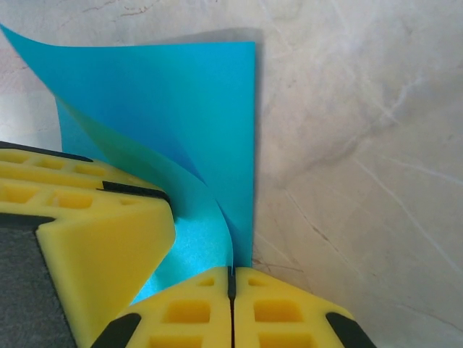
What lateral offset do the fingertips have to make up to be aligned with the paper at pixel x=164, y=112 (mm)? Left: 20 mm
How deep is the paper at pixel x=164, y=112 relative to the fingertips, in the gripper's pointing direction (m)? Roughly 0.016 m
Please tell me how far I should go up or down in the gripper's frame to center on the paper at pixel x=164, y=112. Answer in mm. Up: 52 mm
